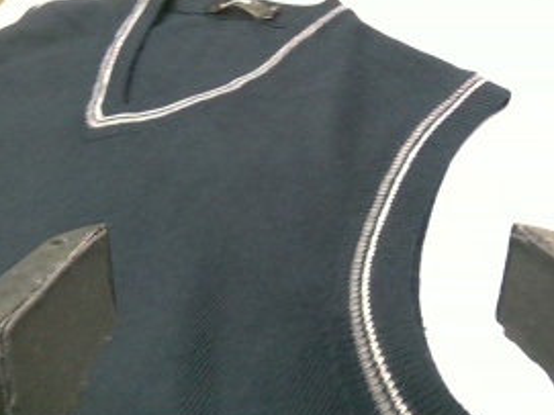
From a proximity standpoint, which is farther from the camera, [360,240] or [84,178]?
[84,178]

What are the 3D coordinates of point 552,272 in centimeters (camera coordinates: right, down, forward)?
(5.1, 1.2, 8.2)

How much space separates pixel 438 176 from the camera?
21.0cm

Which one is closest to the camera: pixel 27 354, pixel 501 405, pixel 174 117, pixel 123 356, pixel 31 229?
pixel 27 354

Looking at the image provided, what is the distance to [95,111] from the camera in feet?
0.939

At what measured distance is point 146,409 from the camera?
0.156 metres

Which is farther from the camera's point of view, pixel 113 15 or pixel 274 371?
pixel 113 15

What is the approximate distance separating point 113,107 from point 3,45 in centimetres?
16.9

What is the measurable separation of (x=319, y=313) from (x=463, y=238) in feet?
0.226

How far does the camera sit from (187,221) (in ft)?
0.698

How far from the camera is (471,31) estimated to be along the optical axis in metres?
0.289

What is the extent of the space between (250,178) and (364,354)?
0.106m

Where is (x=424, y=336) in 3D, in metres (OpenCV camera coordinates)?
(0.053, 0.046, 0.160)

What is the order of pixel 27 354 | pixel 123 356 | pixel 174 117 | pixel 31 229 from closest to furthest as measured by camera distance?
pixel 27 354 → pixel 123 356 → pixel 31 229 → pixel 174 117

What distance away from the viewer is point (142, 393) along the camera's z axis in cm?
16.0

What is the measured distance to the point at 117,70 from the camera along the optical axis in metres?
0.319

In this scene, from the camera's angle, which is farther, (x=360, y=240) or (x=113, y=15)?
(x=113, y=15)

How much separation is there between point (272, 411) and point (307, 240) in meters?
0.073

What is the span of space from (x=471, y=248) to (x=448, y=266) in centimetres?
1.4

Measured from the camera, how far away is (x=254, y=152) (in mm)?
240

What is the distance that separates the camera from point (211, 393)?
0.157 m

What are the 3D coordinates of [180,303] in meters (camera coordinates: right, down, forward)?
(-0.040, 0.040, 0.183)

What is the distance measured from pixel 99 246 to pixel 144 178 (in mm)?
152
